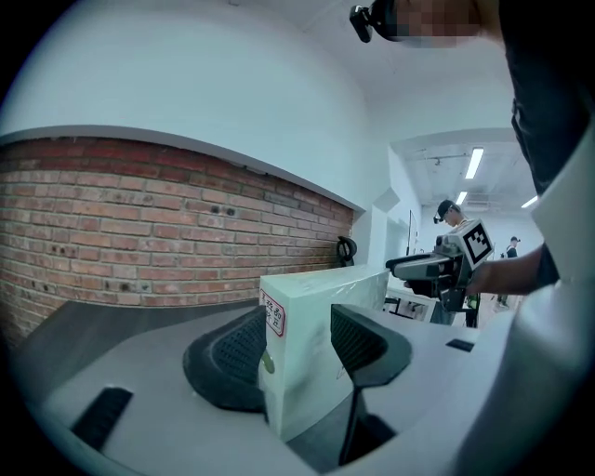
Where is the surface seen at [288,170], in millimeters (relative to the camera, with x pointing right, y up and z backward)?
(-52, 332, -650)

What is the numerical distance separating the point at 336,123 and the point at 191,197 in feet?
3.57

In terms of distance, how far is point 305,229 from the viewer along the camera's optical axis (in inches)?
36.63

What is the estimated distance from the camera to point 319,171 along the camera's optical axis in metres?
0.79

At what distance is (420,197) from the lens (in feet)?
13.26

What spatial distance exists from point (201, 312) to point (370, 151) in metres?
1.78

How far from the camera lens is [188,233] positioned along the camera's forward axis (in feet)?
1.66

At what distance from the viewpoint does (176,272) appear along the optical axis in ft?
1.56

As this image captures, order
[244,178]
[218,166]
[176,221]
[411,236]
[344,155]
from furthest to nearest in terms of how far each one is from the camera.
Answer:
[411,236] → [344,155] → [244,178] → [218,166] → [176,221]

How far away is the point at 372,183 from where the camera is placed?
115.4 cm

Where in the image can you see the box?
[300, 372]

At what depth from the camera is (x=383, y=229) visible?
4.414ft

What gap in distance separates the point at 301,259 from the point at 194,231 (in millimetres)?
642

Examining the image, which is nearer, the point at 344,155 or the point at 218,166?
the point at 218,166

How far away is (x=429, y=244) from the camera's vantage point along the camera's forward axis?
13.684ft

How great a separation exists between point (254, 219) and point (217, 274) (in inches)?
12.88

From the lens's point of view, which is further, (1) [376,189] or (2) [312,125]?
(1) [376,189]

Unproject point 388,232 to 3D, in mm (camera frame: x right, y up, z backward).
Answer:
(1272, 71, -1808)
